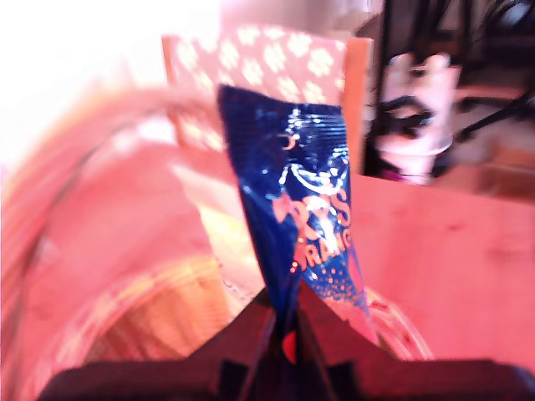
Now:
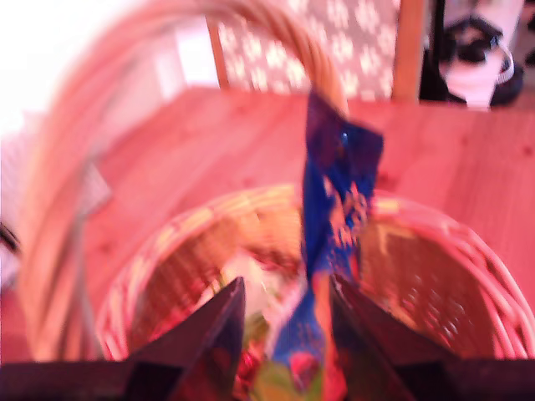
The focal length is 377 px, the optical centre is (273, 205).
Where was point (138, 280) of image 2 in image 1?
[74, 356]
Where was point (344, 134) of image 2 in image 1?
moved
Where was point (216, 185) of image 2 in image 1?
[165, 245]
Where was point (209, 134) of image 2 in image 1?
[162, 191]
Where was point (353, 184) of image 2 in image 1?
moved
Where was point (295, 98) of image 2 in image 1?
hidden
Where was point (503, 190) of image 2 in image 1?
[432, 263]
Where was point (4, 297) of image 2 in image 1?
out of view
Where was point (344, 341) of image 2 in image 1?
on the gripper
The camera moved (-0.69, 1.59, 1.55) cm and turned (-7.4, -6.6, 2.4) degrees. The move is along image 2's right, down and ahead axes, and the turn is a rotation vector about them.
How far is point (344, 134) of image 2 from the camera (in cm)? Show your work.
Match in image 1: it moved, so can't triangulate
Depth by eye ≈ 14.1 cm
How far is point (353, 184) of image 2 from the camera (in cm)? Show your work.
Match in image 1: it moved, so can't triangulate
Depth by eye ≈ 14.5 cm
